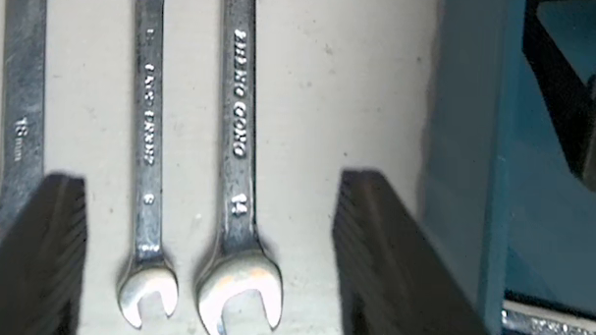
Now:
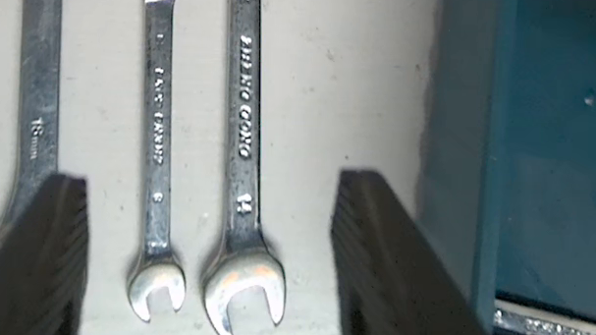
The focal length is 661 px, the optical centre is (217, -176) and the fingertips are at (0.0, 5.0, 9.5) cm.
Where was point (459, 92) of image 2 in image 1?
[462, 85]
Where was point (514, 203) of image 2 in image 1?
[519, 201]
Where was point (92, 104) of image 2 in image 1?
[80, 103]
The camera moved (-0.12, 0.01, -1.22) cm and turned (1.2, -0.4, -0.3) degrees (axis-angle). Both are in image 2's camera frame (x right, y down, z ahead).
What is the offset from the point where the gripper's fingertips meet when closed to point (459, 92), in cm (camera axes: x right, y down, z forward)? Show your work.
Same point in image 1: (462, 85)
Lens distortion: small, but non-square pixels can throw off triangulation
Depth ~ 23.5 cm
Right of the camera ~ 8.6 cm
Down from the camera ~ 8.9 cm
Offset = (right, down, depth) - fingertips = (8.6, 8.9, 23.5) - (0.0, 5.0, 9.5) = (8.6, 3.9, 14.0) cm
Would the fingertips close on that exact spot? no
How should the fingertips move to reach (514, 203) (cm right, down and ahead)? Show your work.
Same point in image 1: (519, 201)
Lens distortion: small
Corrected for the turn = (519, 201) rotated by (-1.2, 0.4, 0.3) degrees = (526, 222)
Disparity in y = 222 - 203 = 19 px
Pixels from centre = 222 - (-176) = 398 px
Depth = (focal length * move down - pixels from centre * move ahead) / disparity = (661 * 0.01 - 398 * (-1.22)) / 19 = (6.61 - (-485.56)) / 19 = 492.17 / 19 = 25.9 cm
Right of the camera ~ 11.6 cm
Down from the camera ~ 14.0 cm
Offset = (right, down, depth) - fingertips = (11.6, 14.0, 25.9) - (0.0, 5.0, 9.5) = (11.6, 9.0, 16.4) cm
Would the fingertips close on that exact spot? no
